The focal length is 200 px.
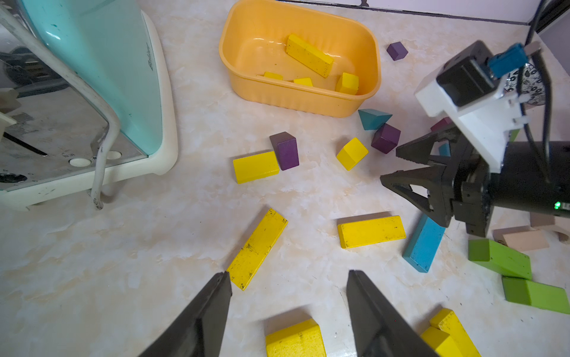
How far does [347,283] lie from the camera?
0.098m

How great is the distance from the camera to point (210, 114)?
0.313 metres

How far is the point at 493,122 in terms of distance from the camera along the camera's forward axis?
0.526 ft

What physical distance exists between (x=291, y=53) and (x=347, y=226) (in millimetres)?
302

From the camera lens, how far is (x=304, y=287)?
24.7cm

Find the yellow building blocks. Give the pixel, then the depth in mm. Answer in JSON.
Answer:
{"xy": [309, 56], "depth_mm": 354}

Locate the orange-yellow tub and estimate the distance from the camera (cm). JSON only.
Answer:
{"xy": [293, 99], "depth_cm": 30.5}

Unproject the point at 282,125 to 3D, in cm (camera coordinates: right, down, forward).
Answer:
(-0.7, -6.9, 32.5)

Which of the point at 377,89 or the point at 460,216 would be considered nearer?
the point at 460,216

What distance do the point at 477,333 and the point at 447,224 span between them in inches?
6.81

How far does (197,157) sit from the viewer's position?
0.285 meters

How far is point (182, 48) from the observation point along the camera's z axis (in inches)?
13.74

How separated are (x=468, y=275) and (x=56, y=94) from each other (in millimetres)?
485

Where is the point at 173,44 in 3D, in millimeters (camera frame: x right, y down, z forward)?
(-200, -207, 350)

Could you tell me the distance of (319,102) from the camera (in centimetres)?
30.5

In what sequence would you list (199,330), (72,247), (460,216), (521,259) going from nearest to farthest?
(199,330) < (460,216) < (72,247) < (521,259)

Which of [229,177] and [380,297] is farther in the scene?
[229,177]

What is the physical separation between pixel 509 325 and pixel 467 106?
0.309 metres

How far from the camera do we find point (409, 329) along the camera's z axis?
61 mm

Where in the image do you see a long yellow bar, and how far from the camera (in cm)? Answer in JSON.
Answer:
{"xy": [257, 248], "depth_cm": 24.2}
